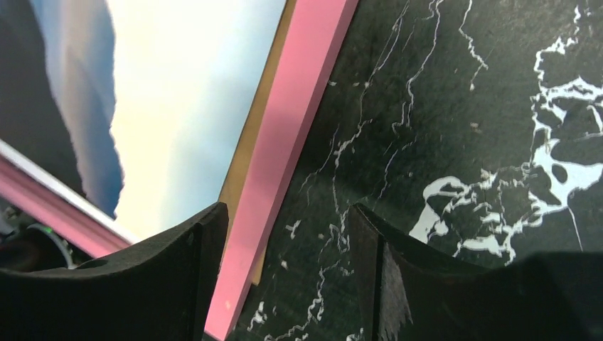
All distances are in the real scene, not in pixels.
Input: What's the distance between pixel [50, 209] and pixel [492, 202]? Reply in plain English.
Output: The straight-line distance between pixel [50, 209] and pixel [492, 202] is 36.6 cm.
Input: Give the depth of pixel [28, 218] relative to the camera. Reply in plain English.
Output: Pixel [28, 218] is at a depth of 33.8 cm.
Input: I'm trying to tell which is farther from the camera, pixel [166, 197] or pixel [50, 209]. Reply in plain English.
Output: As for pixel [166, 197] and pixel [50, 209], the farther away is pixel [50, 209].
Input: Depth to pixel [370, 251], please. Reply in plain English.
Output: Pixel [370, 251] is at a depth of 10.5 cm.
